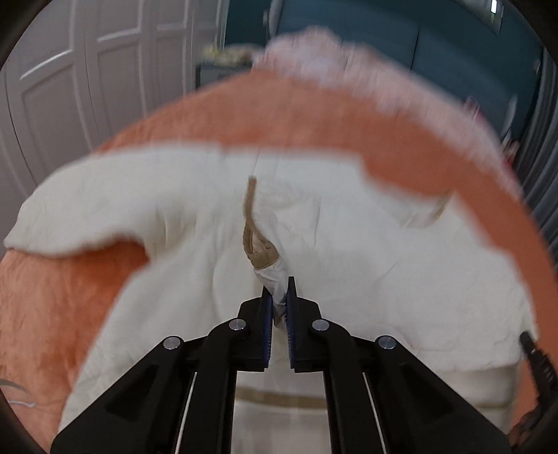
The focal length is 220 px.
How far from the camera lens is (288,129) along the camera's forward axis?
40.8cm

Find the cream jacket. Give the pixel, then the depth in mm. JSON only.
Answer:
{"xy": [366, 251], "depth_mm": 197}

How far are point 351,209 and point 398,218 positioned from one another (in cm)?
7.2

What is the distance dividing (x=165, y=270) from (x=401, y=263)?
0.220 meters

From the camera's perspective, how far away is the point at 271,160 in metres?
0.269

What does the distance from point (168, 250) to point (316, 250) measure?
5.01 inches

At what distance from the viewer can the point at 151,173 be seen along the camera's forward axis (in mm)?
199

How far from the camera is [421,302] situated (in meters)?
0.167

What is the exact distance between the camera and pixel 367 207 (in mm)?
240

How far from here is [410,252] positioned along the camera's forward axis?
20.8 cm

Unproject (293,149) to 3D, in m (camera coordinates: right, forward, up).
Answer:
(0.026, 0.353, 0.134)

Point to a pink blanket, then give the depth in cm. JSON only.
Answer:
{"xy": [349, 77], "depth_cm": 75.8}

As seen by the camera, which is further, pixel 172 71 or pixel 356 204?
pixel 172 71

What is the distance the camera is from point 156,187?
0.607 feet

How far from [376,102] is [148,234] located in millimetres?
964

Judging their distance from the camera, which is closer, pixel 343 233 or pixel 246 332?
pixel 246 332

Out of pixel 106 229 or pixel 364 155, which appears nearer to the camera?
pixel 106 229

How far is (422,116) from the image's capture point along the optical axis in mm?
741

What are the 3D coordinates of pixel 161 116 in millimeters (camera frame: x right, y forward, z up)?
(-263, 387, 251)
